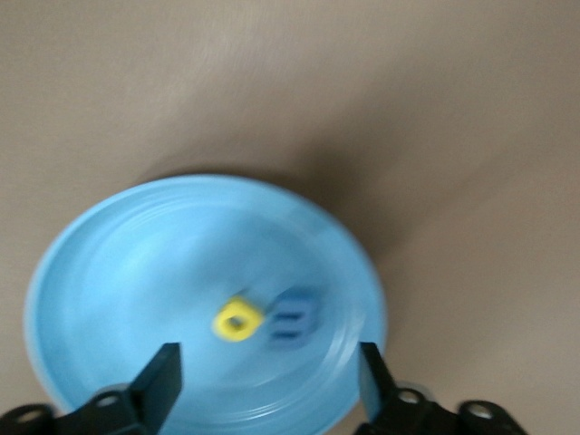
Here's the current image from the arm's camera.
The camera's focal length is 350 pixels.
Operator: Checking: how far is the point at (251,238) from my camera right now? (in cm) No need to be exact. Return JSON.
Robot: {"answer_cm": 20}
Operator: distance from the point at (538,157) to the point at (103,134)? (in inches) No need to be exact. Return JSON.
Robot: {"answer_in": 10}
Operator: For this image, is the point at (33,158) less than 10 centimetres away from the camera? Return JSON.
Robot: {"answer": false}
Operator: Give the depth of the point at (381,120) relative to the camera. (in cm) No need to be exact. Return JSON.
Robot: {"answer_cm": 19}
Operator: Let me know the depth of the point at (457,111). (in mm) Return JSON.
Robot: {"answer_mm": 193}
